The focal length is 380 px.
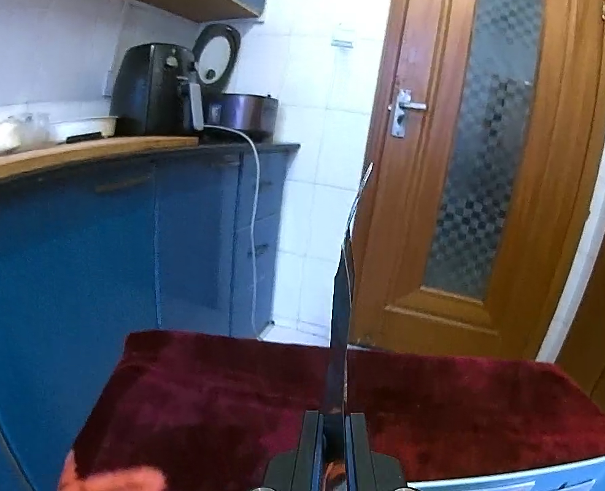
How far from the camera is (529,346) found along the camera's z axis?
131.6 centimetres

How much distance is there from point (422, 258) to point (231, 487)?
126.8cm

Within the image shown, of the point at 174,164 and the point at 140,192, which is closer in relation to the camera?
the point at 140,192

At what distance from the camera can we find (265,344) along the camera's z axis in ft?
1.42

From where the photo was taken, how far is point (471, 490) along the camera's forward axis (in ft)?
0.47

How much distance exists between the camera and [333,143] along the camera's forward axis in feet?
4.63

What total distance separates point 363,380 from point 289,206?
1.19m

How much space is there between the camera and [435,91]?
1224 mm

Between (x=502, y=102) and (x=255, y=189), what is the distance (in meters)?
0.92

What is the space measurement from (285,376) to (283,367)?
0.01m

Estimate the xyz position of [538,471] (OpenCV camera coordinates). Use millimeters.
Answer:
(126, 115, 146)

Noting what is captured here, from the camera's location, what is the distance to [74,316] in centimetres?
57.9

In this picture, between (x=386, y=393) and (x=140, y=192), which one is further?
(x=140, y=192)

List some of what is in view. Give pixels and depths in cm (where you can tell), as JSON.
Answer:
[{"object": "wooden door", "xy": [494, 151], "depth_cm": 121.7}, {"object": "thin metal utensil", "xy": [343, 298]}, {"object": "blue kitchen counter", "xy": [58, 163], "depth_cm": 47.7}, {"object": "air fryer", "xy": [150, 89], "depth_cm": 91.9}, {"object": "red cloth table", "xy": [199, 396], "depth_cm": 33.1}]

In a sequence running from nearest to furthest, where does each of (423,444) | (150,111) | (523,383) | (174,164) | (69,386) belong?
(423,444) → (523,383) → (69,386) → (174,164) → (150,111)

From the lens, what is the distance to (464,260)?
1350 mm

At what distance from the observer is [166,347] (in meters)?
0.40

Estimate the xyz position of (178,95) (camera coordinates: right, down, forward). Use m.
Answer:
(-0.353, -0.440, 0.984)
